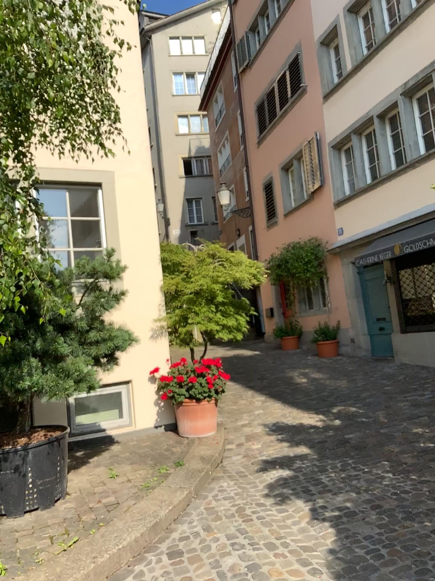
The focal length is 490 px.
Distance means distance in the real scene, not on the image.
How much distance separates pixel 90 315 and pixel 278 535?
6.65ft

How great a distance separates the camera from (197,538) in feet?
10.3

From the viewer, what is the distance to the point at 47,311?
3520mm

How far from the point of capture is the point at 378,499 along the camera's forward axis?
3428 millimetres

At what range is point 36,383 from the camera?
357cm

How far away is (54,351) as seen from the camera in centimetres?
356

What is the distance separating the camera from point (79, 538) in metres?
3.03

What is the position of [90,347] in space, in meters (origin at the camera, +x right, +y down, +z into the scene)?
(-0.97, 0.44, 3.71)

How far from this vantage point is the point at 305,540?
2.97 meters

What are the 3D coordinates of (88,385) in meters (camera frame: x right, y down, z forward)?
(-1.00, 0.75, 3.76)

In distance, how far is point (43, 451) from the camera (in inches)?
140

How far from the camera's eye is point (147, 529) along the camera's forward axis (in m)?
3.23

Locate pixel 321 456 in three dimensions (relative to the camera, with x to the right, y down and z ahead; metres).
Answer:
(0.95, 1.53, 4.45)

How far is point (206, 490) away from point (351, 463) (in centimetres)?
129
